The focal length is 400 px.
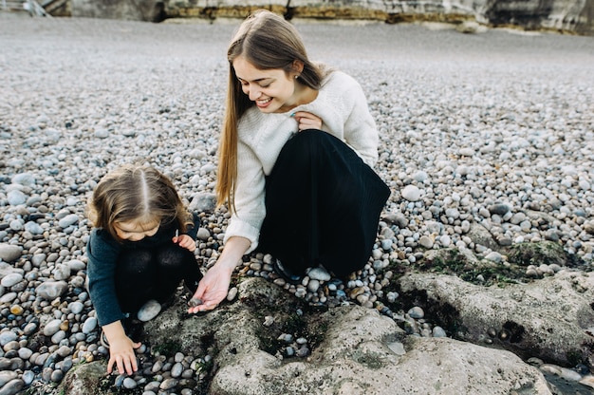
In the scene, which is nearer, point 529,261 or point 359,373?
point 359,373

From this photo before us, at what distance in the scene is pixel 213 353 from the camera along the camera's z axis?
6.66 ft

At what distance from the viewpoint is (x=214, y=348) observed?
2.04 metres

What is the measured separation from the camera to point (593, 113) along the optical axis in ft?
17.3

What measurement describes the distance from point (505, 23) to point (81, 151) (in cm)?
1651

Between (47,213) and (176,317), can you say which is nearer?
(176,317)

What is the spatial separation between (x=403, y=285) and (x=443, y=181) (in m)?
1.50

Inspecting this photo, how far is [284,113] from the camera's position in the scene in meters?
2.30

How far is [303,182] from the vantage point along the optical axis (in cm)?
216

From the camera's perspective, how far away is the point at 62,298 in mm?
2340

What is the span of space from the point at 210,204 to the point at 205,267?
680 millimetres

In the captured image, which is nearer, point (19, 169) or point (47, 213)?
point (47, 213)

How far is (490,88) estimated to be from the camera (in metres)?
6.61

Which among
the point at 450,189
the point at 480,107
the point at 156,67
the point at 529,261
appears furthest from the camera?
the point at 156,67

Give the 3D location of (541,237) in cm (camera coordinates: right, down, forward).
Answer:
(180, 30, 296)

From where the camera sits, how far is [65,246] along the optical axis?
8.96 feet

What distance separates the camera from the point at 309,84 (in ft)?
7.67

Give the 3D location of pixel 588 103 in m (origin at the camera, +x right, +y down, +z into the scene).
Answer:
(4.15, -1.33, 5.71)

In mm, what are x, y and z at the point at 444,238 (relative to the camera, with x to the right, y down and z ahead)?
(1068, 299, 2902)

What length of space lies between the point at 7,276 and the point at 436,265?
2.66 meters

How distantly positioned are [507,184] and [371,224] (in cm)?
190

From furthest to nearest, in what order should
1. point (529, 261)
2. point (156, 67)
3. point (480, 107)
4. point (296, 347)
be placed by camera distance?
1. point (156, 67)
2. point (480, 107)
3. point (529, 261)
4. point (296, 347)

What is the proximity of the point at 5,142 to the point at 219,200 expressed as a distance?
298 cm
